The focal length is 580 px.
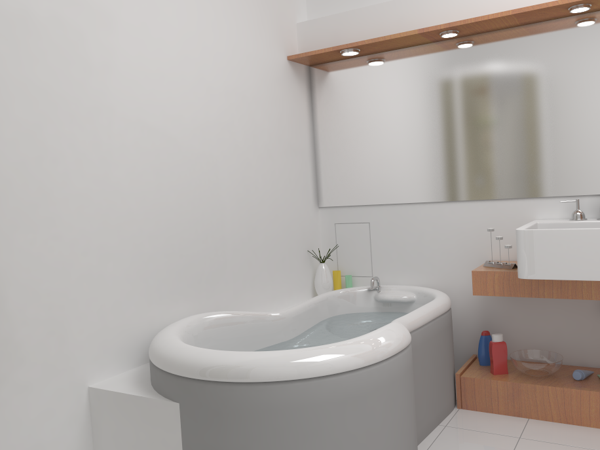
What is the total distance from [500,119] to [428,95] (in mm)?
422

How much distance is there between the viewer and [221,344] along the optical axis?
2.57 m

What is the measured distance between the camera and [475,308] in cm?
324

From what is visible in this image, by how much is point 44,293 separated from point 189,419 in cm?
67

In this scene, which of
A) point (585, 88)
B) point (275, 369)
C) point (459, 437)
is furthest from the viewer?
point (585, 88)

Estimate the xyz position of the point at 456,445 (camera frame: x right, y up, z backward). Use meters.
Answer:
(0.68, -0.97, -2.56)

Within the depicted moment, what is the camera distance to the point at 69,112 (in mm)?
2104

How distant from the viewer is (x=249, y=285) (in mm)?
3029

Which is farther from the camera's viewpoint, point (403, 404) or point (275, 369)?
point (403, 404)

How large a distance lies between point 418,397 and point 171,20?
2006 millimetres

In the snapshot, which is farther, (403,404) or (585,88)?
(585,88)

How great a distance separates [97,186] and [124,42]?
0.61 meters

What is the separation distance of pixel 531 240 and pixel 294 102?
5.27ft

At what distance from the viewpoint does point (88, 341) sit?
2.16 m

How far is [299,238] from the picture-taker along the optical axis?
11.4 feet

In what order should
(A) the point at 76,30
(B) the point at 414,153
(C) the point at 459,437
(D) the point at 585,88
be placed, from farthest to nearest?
(B) the point at 414,153
(D) the point at 585,88
(C) the point at 459,437
(A) the point at 76,30

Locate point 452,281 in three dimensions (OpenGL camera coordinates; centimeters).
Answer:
(86, -32, -329)

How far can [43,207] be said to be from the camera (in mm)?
2006

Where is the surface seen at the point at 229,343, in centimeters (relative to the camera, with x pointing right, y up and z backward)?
(-32, -53, -261)

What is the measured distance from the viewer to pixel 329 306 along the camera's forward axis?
3.27 meters

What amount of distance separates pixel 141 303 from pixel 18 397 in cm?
60

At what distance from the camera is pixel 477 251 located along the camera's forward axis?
3205mm

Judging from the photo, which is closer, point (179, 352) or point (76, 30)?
point (179, 352)
